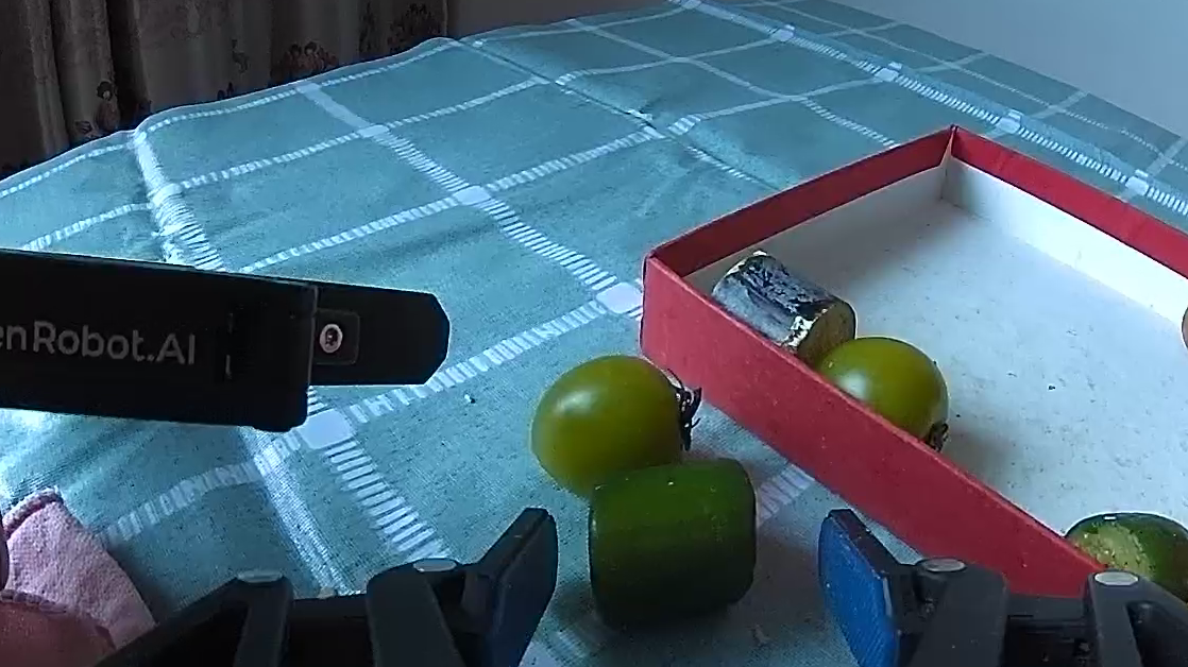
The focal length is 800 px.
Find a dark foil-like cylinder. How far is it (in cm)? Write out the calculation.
Pixel: (780, 306)
Opposite edges: (727, 270), (841, 343)
Apparent size = √((841 - 727)² + (343 - 270)²) = 135 px
Real size ≈ 3.5 cm
Depth = focal length × real size / apparent size = 800 × 3.5 / 135 = 20.7 cm
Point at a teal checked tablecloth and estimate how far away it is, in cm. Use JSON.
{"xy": [440, 160], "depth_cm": 32.7}
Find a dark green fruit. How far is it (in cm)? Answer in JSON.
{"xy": [1139, 550], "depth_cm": 14.8}
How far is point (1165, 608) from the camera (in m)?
0.075
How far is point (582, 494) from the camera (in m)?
0.176
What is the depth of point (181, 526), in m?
0.159
